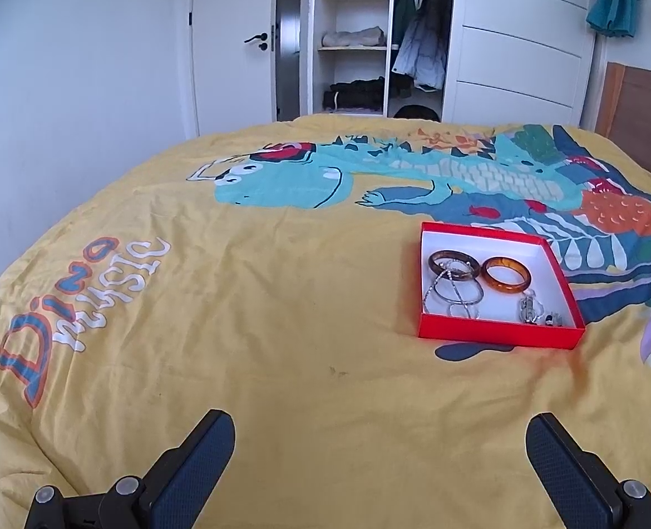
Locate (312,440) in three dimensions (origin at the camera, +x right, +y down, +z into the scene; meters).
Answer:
(-0.015, 0.153, 0.273)

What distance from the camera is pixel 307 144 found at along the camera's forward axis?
99.3 centimetres

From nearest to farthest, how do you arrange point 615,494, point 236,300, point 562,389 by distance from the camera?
point 615,494 < point 562,389 < point 236,300

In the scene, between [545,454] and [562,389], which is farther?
[562,389]

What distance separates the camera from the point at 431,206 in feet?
2.073

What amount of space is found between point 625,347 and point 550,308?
12.0 centimetres

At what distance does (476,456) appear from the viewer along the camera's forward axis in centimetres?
23.8

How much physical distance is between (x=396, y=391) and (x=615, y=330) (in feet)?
1.015

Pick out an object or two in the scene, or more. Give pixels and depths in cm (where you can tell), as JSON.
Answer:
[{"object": "dark brown bangle", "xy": [452, 262]}, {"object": "shallow red box", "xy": [501, 329], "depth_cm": 33.7}, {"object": "open wardrobe", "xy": [373, 30], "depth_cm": 157.4}, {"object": "yellow dinosaur bedspread", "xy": [273, 292], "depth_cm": 45.7}, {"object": "amber bangle", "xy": [507, 276]}]

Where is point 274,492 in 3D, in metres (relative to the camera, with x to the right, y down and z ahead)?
(-0.049, 0.181, 0.233)

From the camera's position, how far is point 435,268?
45.5 cm

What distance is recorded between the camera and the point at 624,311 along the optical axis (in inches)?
13.74

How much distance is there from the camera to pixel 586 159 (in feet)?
2.536

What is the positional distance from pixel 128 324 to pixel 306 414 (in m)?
0.290

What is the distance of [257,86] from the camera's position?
1.902 m

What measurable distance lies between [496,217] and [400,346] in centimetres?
38.6

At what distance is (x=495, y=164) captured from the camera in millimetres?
852

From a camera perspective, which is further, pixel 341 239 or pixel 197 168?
pixel 197 168
